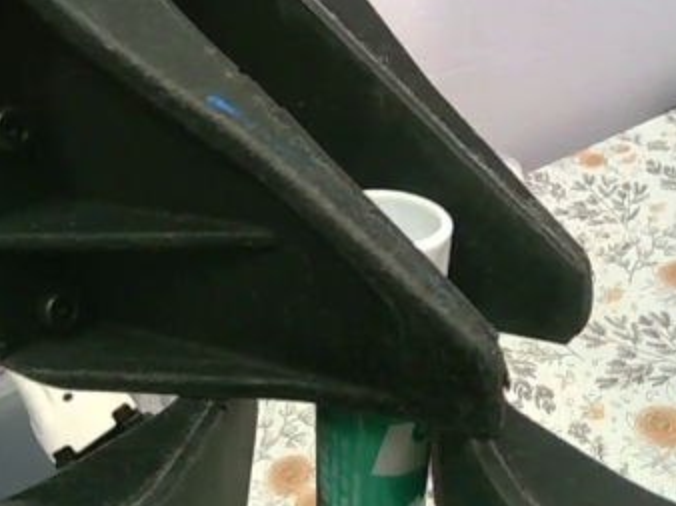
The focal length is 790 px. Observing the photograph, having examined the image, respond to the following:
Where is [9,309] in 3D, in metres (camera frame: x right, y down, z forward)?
(-0.051, 0.009, 0.122)

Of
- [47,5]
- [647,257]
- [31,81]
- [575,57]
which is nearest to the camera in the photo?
[47,5]

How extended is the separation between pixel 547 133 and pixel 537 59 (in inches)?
3.91

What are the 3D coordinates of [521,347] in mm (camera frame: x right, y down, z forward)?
(165, 85, 707)

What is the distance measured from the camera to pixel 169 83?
9.5 centimetres

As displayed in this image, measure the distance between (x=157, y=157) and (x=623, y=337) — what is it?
0.65 meters

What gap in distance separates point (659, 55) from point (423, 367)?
3.248 feet

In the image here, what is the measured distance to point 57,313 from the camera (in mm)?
127

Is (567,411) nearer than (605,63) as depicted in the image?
Yes

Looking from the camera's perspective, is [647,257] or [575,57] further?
[575,57]

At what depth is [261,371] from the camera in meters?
0.11

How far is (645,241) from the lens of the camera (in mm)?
777

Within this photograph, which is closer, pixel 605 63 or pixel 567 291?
pixel 567 291

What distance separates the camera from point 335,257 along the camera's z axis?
0.316ft

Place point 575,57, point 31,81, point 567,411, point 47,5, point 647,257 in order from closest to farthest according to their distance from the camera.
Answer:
point 47,5 < point 31,81 < point 567,411 < point 647,257 < point 575,57

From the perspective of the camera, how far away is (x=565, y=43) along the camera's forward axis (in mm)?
910

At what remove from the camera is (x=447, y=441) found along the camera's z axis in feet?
0.39

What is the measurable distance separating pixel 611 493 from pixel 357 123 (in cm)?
6.5

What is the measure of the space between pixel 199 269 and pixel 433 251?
0.03 metres

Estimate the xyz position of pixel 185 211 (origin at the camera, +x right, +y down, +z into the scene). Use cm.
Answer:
(-2.1, -0.6, 10.9)

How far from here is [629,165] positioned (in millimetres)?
884

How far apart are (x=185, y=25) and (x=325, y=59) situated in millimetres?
26

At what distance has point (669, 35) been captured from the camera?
96.0 cm
